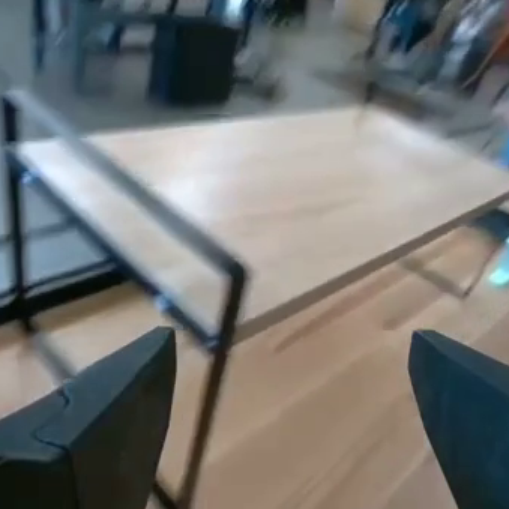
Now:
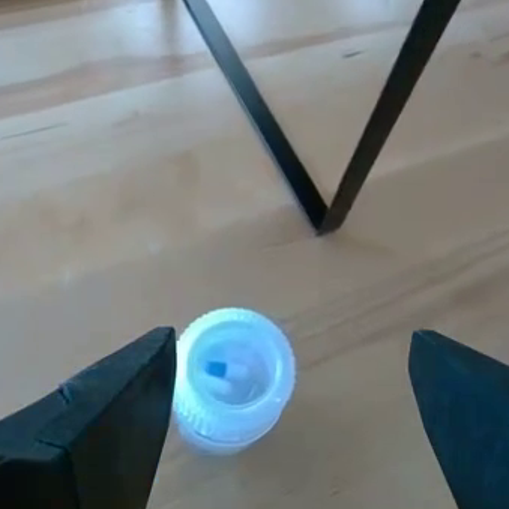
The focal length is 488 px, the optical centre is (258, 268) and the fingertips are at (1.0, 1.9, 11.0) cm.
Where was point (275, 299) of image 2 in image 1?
out of view
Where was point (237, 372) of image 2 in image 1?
out of view
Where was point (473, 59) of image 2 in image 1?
[261, 352]
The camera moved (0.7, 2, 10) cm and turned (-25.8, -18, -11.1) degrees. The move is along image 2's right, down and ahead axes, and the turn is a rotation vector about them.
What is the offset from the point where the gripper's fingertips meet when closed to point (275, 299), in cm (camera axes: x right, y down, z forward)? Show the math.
In image 1: out of view, so can't triangulate
Depth: about 18.9 cm
Right of the camera = (x - centre x) * depth / focal length = (275 - 258) * 18.9 / 488 = 0.7 cm
Down from the camera = (y - centre y) * depth / focal length = (299 - 268) * 18.9 / 488 = 1.2 cm
Offset = (right, down, depth) - fingertips = (0.7, 1.2, 18.9) - (1.0, 1.9, 11.0) = (-0.3, -0.7, 7.9) cm
If I closed now, would that point be between the fingertips? no
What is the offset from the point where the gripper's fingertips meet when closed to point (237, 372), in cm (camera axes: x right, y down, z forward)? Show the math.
In image 1: out of view, so can't triangulate
Depth: about 14.4 cm
Right of the camera = (x - centre x) * depth / focal length = (237 - 258) * 14.4 / 488 = -0.6 cm
Down from the camera = (y - centre y) * depth / focal length = (372 - 268) * 14.4 / 488 = 3.1 cm
Offset = (right, down, depth) - fingertips = (-0.6, 3.1, 14.4) - (1.0, 1.9, 11.0) = (-1.6, 1.2, 3.4) cm
If I closed now, would that point be between the fingertips? no
